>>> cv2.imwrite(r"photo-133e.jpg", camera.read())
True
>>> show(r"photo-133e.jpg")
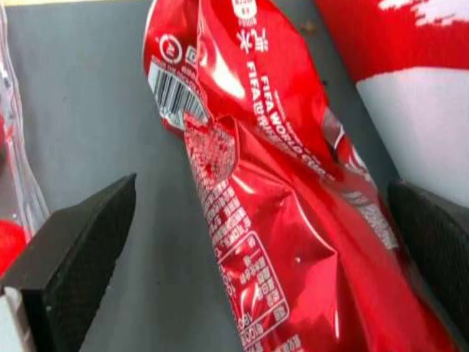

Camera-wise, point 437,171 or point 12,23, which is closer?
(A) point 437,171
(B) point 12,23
A
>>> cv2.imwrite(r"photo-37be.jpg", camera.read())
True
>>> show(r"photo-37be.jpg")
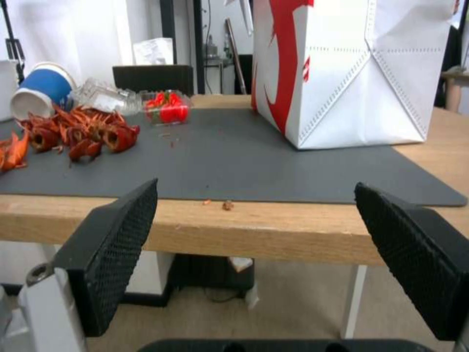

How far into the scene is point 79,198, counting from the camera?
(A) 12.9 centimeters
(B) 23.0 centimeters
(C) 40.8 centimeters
B
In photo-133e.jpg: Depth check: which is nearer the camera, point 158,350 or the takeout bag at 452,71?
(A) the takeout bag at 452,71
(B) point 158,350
A
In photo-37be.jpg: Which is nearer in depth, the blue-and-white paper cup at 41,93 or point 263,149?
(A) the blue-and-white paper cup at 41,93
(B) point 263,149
B
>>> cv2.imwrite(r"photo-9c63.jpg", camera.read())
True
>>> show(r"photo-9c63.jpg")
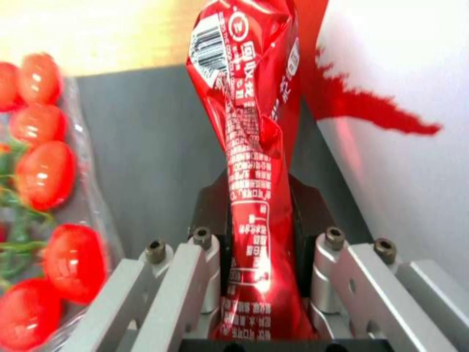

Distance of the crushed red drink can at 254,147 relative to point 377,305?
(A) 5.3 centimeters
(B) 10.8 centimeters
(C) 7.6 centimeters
A
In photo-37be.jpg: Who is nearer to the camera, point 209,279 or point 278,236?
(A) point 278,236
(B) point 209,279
A
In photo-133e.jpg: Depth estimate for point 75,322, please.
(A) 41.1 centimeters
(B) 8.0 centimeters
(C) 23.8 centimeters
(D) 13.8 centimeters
B
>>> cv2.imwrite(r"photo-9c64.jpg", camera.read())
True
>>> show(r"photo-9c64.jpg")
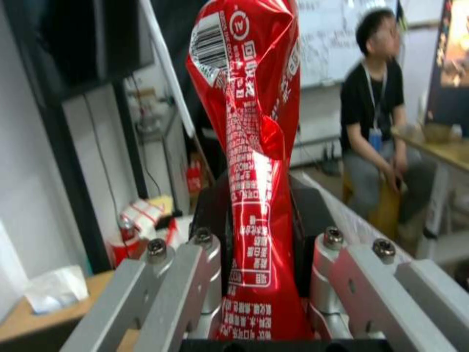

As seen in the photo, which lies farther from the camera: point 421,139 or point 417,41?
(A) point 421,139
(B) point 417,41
B
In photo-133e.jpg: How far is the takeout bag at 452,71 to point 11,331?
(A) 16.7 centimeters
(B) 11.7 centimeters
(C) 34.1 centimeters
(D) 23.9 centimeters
B
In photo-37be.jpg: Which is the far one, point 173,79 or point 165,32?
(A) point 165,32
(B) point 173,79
A
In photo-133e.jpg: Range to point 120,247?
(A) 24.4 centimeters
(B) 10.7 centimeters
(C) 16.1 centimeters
B
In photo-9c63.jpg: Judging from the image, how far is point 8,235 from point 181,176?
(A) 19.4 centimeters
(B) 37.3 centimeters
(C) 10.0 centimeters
C
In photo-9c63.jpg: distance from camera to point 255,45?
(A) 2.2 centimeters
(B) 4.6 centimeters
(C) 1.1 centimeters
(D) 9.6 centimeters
D
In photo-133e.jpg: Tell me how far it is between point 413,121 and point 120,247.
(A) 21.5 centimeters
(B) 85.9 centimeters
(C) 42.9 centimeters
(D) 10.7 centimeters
D
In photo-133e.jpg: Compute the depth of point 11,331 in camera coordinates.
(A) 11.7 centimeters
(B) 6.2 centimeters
B
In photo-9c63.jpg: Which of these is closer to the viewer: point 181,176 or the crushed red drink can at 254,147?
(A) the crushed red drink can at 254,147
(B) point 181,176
A
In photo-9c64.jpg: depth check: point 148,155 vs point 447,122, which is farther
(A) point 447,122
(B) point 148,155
B
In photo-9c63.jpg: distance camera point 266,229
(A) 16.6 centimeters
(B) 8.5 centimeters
B
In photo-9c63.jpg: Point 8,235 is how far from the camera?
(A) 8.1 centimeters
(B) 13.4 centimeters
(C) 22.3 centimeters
B
